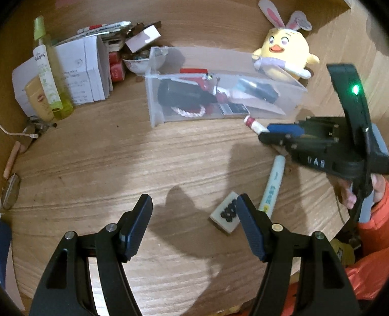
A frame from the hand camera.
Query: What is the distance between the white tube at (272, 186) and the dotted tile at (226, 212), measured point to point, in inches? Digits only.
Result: 2.4
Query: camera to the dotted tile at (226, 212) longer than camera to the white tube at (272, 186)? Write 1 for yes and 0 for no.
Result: 0
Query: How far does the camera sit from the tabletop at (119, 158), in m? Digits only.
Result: 0.176
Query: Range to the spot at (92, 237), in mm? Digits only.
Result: 65
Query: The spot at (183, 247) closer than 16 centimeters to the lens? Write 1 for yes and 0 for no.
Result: 1
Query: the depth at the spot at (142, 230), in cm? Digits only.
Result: 8.4
